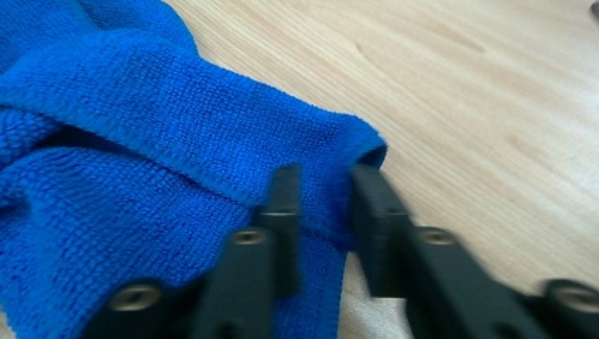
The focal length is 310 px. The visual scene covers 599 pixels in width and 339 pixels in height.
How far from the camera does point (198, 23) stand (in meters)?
0.172

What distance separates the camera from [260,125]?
10.2 centimetres

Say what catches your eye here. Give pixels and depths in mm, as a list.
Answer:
- cloth (106, 141): 92 mm

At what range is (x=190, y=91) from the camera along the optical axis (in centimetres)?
9.9

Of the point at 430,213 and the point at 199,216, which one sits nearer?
the point at 199,216

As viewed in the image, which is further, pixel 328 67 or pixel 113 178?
pixel 328 67

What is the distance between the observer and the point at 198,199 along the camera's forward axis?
0.308ft

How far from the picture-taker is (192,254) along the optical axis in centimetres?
8.4

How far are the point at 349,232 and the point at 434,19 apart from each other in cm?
16.5

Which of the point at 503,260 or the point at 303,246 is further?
the point at 503,260

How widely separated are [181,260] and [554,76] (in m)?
0.211

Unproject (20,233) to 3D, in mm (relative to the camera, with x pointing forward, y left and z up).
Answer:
(82, 74, -17)

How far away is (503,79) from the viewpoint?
0.548 ft

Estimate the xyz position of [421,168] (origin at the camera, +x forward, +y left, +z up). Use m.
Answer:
(0.134, -0.054, 0.000)

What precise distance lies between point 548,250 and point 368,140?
0.295 ft

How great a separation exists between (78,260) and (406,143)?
126mm

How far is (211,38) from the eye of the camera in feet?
0.546

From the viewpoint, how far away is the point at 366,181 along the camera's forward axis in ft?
0.276
